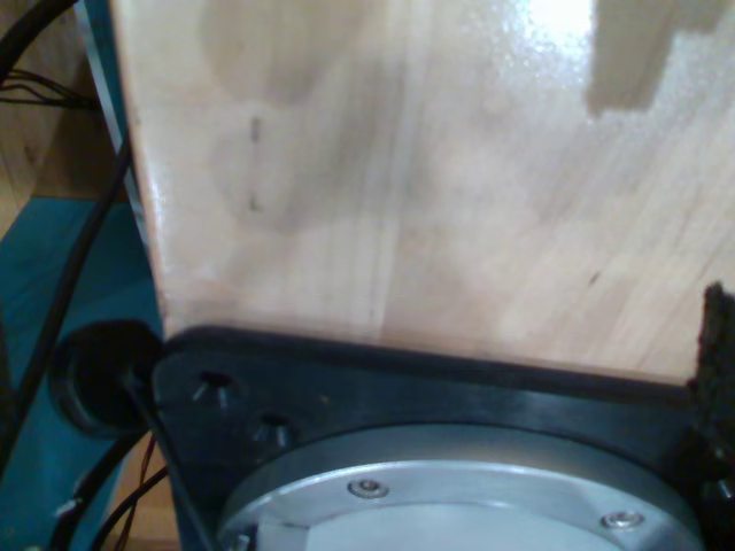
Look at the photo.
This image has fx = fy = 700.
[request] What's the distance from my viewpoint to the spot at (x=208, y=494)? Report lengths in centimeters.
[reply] 16.2
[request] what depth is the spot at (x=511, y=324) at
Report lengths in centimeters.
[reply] 12.3
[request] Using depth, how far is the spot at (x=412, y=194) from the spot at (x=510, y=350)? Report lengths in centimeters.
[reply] 3.9
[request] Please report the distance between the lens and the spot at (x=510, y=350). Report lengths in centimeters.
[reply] 12.8
